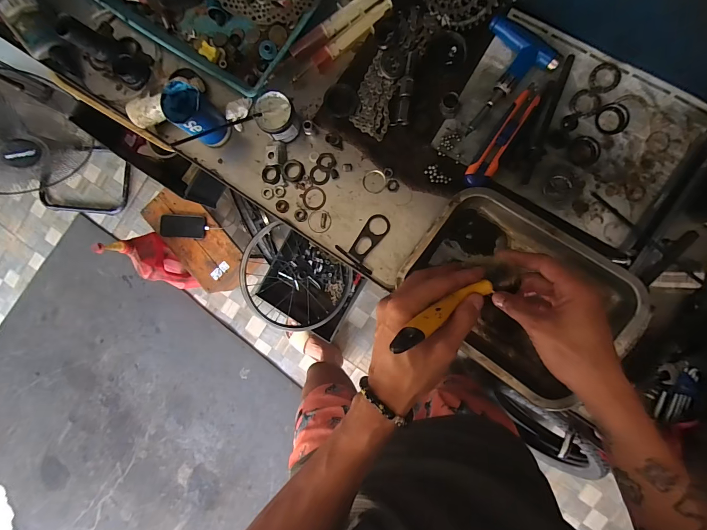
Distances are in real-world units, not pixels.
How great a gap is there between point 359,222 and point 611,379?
334 millimetres

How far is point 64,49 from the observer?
0.535m

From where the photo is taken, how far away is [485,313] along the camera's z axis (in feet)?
1.516

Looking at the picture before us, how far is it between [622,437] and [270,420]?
137.9cm

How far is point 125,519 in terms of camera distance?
4.636 ft

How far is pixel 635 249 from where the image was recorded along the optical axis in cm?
44.2

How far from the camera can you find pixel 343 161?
19.50 inches

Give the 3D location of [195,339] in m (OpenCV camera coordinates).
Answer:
(-0.690, 0.323, 1.475)

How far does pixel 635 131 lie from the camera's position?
44.5cm

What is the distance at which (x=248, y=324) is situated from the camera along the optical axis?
1463mm

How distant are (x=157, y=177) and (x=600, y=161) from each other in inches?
29.96

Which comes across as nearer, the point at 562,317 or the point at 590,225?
the point at 562,317

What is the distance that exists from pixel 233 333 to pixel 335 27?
4.144ft

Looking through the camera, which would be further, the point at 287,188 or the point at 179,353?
the point at 179,353

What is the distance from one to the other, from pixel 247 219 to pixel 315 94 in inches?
25.85

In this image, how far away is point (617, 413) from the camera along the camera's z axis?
28.2 cm

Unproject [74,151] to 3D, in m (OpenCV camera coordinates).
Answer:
(-1.227, -0.498, 1.490)

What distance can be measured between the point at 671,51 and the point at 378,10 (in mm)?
369

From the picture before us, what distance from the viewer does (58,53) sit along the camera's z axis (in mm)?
529

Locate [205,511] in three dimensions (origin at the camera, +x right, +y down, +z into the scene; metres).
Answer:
(-0.631, 1.048, 1.441)

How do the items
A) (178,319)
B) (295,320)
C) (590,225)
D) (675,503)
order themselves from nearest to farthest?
(675,503) → (590,225) → (295,320) → (178,319)

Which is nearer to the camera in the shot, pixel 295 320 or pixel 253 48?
pixel 253 48

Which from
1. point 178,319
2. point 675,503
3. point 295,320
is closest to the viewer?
point 675,503
